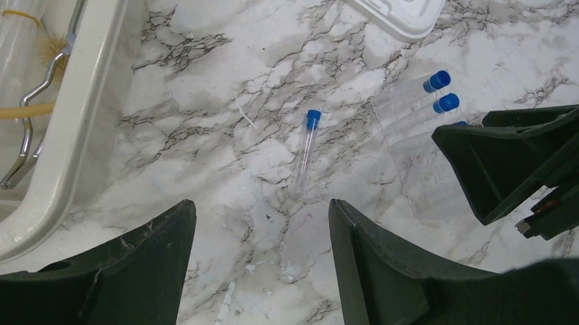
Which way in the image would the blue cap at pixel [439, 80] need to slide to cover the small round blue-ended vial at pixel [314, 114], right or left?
left
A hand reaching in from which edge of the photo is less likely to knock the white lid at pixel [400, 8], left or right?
left
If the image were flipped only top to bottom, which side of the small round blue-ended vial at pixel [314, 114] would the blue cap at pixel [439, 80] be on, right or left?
right
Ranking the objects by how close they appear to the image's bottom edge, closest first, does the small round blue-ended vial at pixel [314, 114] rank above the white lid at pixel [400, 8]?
yes
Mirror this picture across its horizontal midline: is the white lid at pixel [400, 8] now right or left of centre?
right
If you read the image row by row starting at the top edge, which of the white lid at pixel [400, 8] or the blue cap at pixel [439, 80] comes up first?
the white lid
